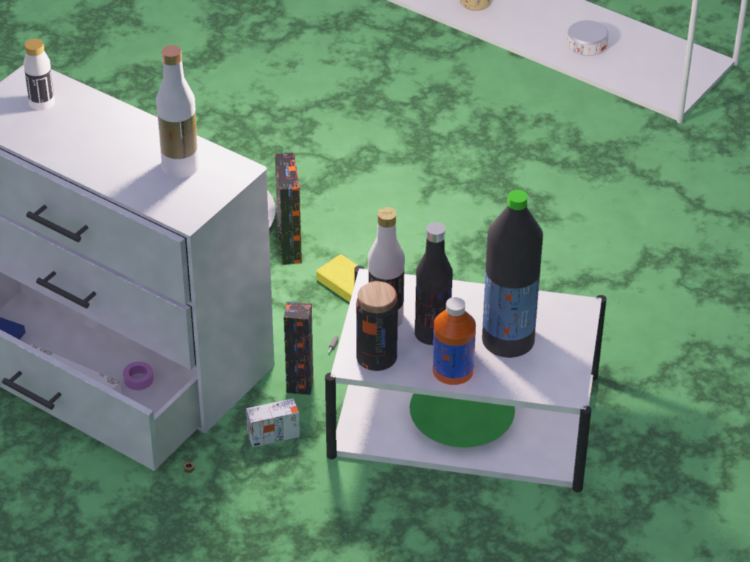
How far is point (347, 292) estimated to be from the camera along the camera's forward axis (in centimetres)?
371.3

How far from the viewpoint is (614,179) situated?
3.993 meters

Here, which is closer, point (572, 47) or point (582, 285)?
point (582, 285)

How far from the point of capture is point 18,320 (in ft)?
12.084

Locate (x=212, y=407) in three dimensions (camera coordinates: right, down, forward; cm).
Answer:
(-27.5, 21.5, 348.3)

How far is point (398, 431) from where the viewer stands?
3.483 metres

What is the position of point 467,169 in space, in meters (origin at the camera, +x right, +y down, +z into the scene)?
(0.181, -0.218, 4.013)

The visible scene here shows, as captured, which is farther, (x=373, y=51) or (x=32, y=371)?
(x=373, y=51)

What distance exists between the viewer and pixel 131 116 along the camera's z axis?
3.409 m

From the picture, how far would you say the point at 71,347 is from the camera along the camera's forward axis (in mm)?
3633

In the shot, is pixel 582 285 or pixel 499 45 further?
pixel 499 45

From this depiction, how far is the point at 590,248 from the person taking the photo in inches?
151.42

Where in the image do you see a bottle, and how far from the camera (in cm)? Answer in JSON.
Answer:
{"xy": [512, 279], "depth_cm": 324.6}

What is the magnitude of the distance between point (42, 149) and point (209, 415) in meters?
0.533

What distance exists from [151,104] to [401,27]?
1.887 ft

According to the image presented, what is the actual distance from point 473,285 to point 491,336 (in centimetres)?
16.8

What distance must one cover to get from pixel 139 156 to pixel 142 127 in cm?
7.6

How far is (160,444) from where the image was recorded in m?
3.408
